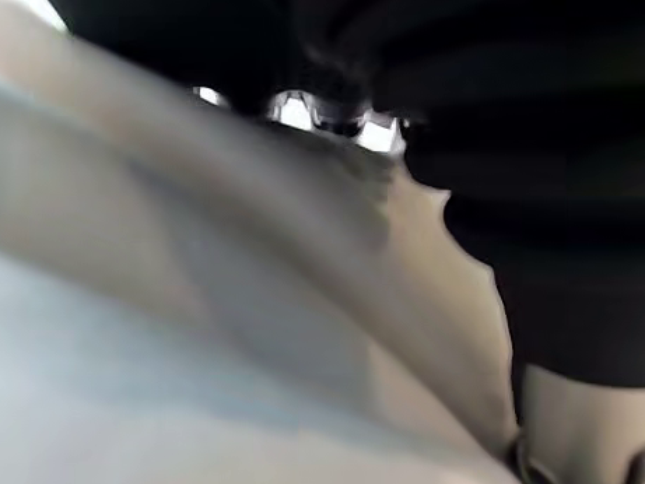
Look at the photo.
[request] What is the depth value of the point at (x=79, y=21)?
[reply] That's 8.9 cm.
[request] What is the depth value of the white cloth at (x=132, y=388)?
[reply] That's 9.5 cm.
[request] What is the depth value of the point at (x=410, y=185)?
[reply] That's 11.5 cm.
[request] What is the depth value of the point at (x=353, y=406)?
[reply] That's 10.2 cm.
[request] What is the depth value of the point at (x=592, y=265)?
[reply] That's 4.9 cm.
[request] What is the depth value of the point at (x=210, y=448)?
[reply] That's 8.7 cm.
